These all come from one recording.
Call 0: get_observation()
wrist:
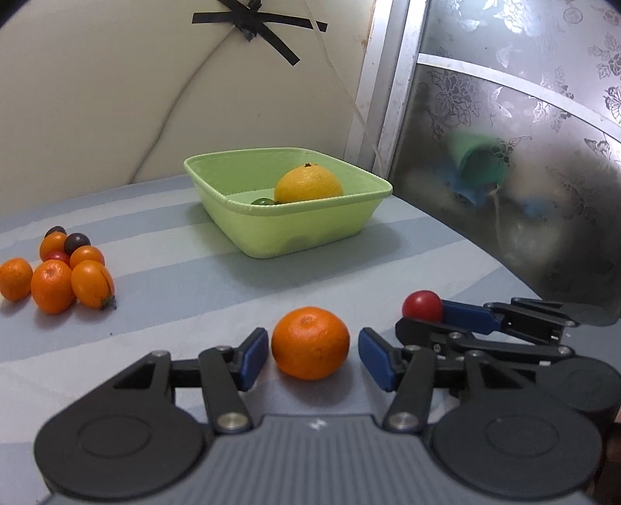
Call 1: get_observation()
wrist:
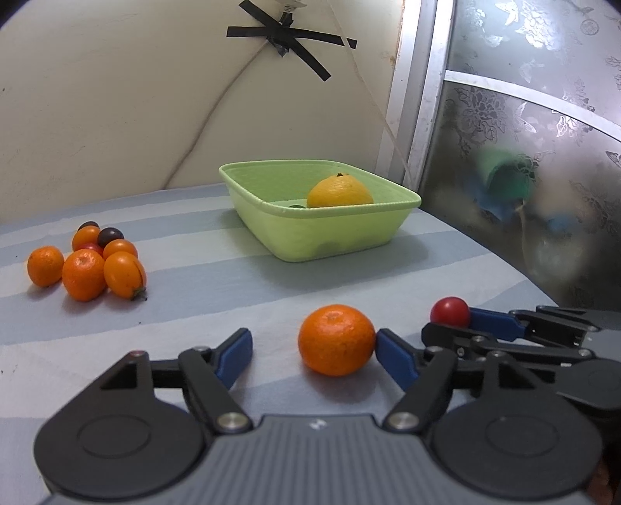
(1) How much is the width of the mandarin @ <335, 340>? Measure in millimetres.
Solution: My estimate is 40 mm.
